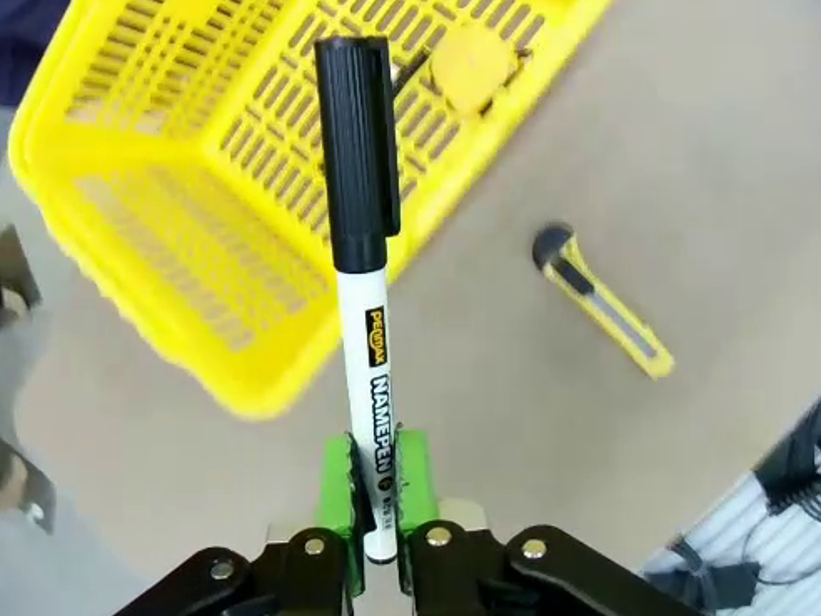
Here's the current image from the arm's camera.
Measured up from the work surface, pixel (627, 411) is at 0.0 cm.
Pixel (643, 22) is 0.0 cm above the work surface.
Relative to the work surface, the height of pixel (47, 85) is 18.8 cm.
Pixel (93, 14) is 18.7 cm above the work surface.
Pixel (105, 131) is 12.6 cm above the work surface.
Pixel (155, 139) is 6.9 cm above the work surface.
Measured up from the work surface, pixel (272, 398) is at 19.1 cm.
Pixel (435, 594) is 38.9 cm above the work surface.
